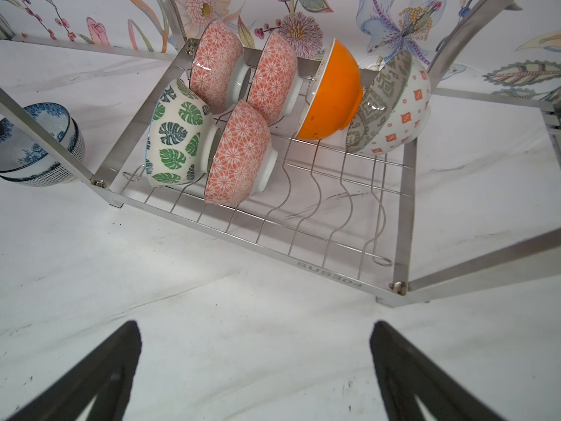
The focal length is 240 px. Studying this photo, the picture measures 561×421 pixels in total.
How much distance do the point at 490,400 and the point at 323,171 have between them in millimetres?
287

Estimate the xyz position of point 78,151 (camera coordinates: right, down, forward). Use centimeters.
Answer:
(-28.8, -7.8, 30.1)

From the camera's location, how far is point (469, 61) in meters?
0.44

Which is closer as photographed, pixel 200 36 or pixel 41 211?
pixel 41 211

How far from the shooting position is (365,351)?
273 millimetres

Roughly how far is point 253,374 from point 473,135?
45.1cm

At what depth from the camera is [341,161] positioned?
36.8 cm

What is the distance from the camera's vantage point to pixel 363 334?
279 mm

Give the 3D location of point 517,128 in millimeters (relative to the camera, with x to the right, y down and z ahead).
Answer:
(367, -120, 408)

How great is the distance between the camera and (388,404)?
9.2cm

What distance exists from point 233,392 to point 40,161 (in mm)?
347

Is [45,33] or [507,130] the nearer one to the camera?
[507,130]

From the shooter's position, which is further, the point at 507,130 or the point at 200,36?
the point at 200,36

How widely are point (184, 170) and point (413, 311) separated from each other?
0.30 metres

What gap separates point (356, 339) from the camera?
0.28m

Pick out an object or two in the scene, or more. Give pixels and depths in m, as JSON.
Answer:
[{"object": "grey-and-white bowl", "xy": [396, 109], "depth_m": 0.249}, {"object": "orange bowl", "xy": [330, 94], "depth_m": 0.259}, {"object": "green-leaf bowl", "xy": [176, 138], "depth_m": 0.222}]

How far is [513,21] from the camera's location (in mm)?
383

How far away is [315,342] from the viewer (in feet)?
0.90
